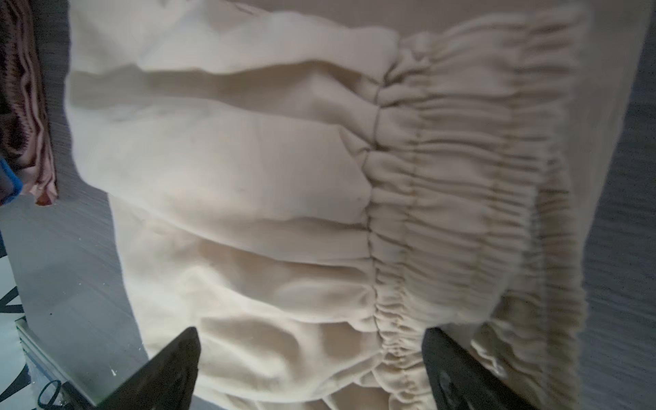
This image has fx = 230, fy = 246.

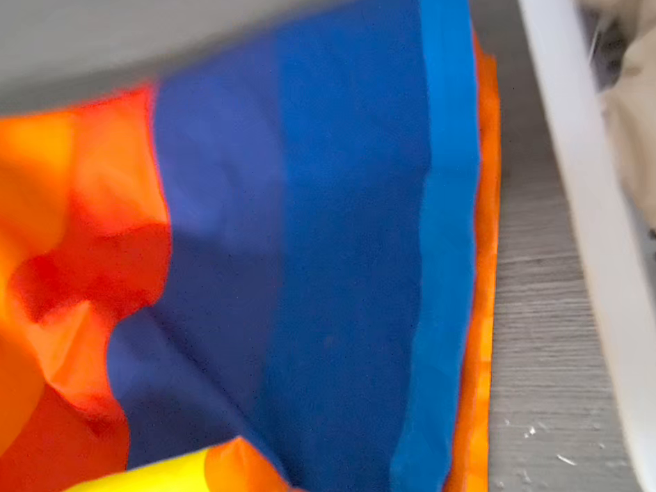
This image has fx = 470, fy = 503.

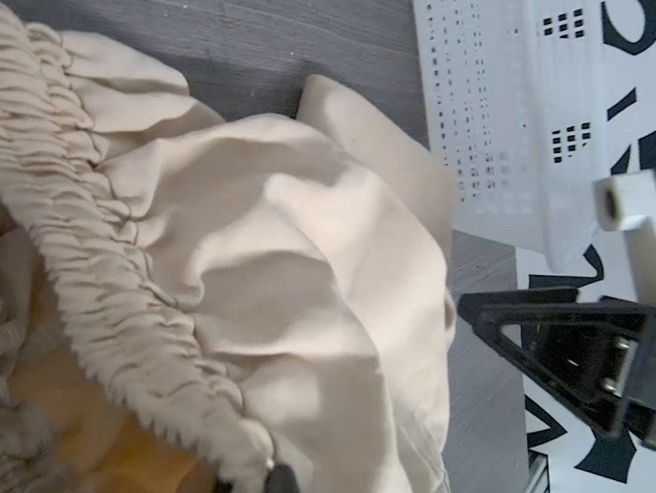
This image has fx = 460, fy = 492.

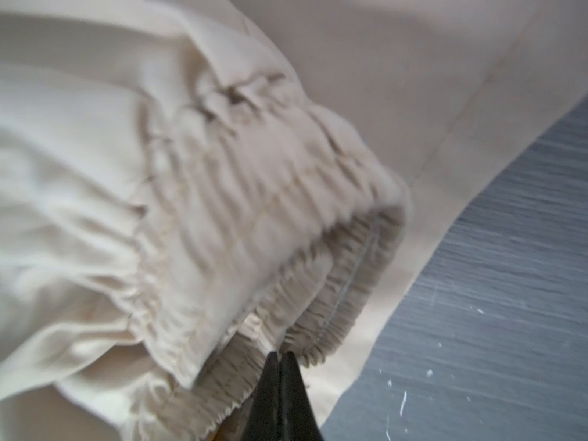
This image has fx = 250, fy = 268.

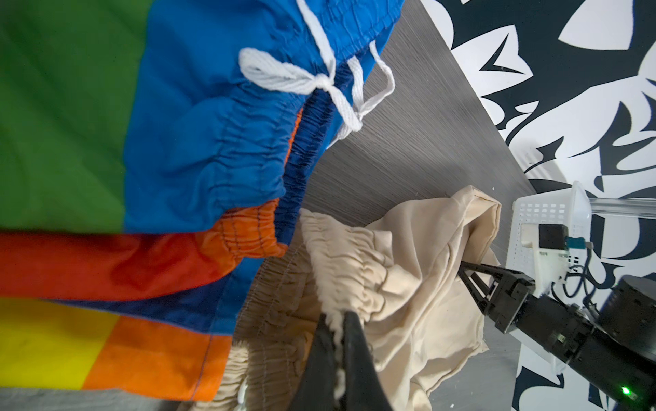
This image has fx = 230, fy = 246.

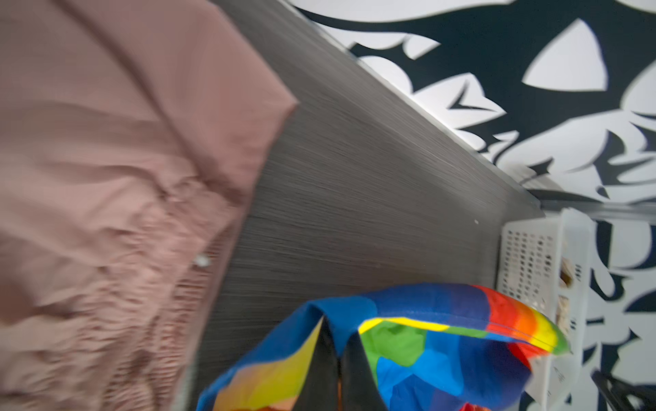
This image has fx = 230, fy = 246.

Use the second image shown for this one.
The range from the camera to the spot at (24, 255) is 272 mm.
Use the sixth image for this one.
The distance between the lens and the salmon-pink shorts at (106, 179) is 126 mm.
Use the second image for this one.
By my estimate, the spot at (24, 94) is 364 mm from the camera.
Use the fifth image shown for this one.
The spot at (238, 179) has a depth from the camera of 87 mm.
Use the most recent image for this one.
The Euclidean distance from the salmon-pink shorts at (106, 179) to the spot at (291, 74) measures 168 mm.
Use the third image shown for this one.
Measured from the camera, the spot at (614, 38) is 642 mm away.
